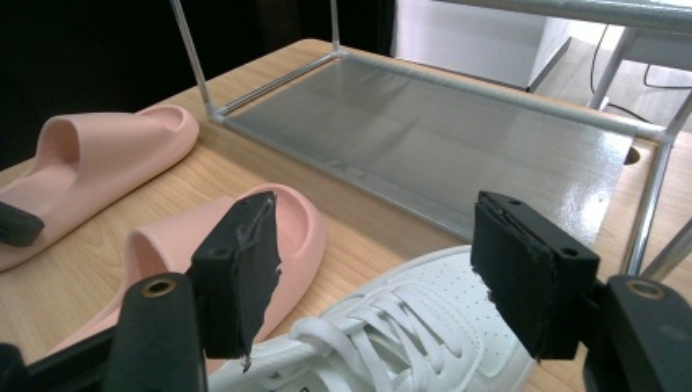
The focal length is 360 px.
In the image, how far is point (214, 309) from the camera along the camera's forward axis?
69 mm

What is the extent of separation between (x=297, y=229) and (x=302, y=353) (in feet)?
0.48

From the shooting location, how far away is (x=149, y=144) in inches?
14.92

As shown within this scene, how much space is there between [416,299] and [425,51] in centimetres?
191.8

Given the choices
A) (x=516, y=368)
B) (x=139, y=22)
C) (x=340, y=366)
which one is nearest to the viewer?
(x=340, y=366)

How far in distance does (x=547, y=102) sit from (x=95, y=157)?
514 mm

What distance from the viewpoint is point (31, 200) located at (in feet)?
1.09

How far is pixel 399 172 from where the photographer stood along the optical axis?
374mm

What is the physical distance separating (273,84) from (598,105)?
1581 mm

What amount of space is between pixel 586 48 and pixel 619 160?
223.9cm

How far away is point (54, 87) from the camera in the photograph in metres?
0.86

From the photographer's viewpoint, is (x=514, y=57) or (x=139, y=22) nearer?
(x=139, y=22)

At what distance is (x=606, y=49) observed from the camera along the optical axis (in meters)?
2.02

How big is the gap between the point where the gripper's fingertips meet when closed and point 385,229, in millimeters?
211

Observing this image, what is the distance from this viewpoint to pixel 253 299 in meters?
0.08

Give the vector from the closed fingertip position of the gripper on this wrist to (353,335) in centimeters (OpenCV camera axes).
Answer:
(-0.5, 5.9, 5.2)

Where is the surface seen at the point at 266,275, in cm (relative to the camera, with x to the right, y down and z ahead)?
(-1.9, 2.0, 8.7)

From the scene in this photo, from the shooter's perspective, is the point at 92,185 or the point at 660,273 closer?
the point at 660,273

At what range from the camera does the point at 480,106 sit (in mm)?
460

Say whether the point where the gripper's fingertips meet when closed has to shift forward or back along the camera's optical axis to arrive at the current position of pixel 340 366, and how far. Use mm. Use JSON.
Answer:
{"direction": "forward", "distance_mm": 40}

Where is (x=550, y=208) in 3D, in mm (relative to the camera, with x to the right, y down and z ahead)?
(189, 12, 324)

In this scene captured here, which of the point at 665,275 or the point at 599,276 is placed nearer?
the point at 665,275

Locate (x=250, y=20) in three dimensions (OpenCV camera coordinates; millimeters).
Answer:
(-317, -587, 1188)

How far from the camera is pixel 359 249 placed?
30.5cm

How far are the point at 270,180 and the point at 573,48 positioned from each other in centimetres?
241.9

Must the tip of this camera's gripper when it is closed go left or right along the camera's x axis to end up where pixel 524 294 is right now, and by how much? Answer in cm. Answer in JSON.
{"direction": "right", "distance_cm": 3.1}

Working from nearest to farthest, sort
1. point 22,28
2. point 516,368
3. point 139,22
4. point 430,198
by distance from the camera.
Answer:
1. point 516,368
2. point 430,198
3. point 22,28
4. point 139,22
